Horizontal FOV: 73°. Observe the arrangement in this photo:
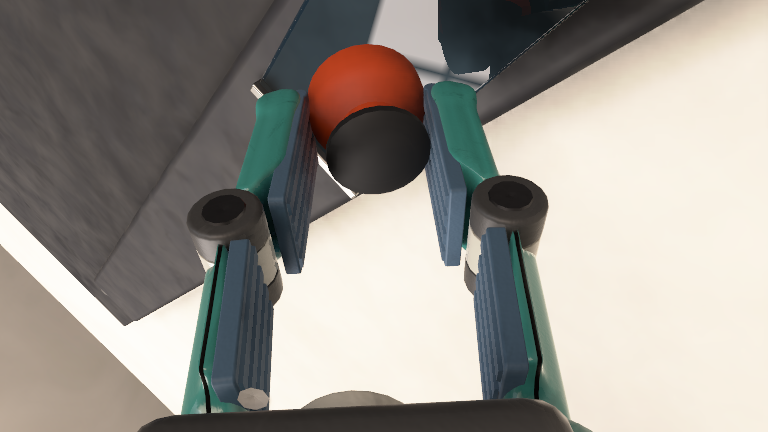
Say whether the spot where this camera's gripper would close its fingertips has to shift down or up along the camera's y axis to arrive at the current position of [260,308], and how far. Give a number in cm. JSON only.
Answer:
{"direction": "down", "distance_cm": 3.3}

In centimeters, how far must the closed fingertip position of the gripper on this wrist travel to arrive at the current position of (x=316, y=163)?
2.0

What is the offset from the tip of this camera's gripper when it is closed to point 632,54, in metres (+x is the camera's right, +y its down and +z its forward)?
(0.074, -0.030, 0.013)

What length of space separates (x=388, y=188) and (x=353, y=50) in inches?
1.43

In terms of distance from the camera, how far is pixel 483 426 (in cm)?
3.5

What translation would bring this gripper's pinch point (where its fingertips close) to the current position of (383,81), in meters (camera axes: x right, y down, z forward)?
(0.004, -0.018, -0.006)

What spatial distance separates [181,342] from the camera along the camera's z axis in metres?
0.71

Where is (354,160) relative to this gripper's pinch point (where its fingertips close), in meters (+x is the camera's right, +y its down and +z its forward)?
(-0.003, 0.002, -0.011)

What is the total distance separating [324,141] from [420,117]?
2.6 cm

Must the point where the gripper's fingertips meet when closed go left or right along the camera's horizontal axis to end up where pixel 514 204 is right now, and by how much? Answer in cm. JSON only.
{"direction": "right", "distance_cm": 2.9}

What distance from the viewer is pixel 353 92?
0.13 m

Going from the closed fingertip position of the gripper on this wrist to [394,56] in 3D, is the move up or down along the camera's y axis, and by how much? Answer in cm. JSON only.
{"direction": "up", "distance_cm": 2.6}

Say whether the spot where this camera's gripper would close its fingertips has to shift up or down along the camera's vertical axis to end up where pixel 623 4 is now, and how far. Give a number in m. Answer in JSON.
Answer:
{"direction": "up", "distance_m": 0.034}

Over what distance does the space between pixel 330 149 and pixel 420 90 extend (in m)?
0.03

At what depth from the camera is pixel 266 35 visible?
0.20 metres

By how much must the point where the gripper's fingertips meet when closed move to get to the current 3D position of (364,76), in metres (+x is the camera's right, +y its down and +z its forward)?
(-0.001, -0.019, -0.007)

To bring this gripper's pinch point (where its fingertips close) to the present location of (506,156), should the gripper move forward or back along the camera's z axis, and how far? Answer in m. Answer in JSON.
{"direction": "forward", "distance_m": 0.061}

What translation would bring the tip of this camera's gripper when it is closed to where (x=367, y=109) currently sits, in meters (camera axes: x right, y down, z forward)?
(0.000, -0.009, -0.015)

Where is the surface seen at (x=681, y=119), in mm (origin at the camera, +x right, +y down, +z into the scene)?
(86, -28, 152)

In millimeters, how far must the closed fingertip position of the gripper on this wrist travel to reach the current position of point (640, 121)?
86
